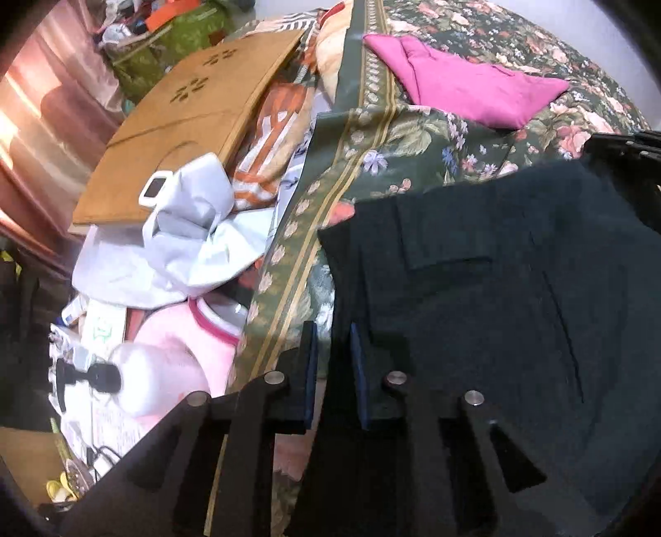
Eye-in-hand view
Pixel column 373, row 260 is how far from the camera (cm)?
It's roughly 13.1 cm from the lens.
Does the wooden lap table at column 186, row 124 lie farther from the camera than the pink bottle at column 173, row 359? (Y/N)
Y
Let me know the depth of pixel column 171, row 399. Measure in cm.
16.7 cm from the camera.
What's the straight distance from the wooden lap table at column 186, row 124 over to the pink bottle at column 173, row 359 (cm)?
About 29.5 cm, straight-line.
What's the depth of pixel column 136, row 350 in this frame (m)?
Roughly 0.158 m from the viewpoint.
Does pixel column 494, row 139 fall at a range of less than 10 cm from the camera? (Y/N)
N
